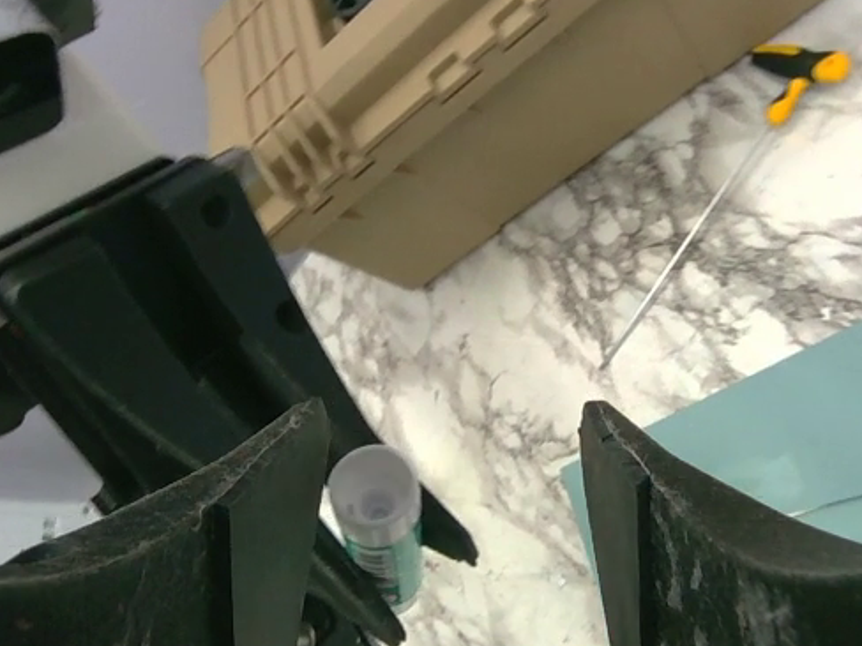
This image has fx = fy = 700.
Q: how far from the screwdriver at pixel (804, 67) are the gripper tips right now
Use cm.
A: 42.2
Q: Check whether the envelope at pixel (824, 435) lies right of the TCP.
A: yes
Q: What is the remaining forward travel for the fingers to reach the envelope at pixel (824, 435)? Use cm.
A: 12.8
